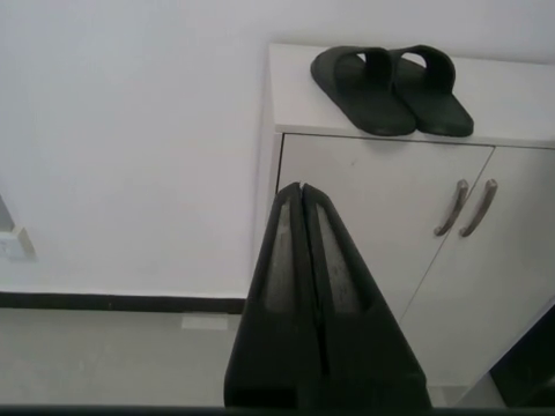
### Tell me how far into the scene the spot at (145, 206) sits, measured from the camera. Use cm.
Roughly 85.8 centimeters from the viewpoint.

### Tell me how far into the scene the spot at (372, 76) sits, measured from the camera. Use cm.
Roughly 49.7 centimeters from the viewpoint.

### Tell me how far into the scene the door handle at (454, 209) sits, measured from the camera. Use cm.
Roughly 52.2 centimeters from the viewpoint.

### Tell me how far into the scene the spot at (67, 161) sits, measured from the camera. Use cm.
Roughly 77.3 centimeters from the viewpoint.

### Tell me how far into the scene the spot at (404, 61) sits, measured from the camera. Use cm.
Roughly 55.7 centimeters from the viewpoint.

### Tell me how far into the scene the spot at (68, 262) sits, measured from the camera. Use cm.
Roughly 95.2 centimeters from the viewpoint.

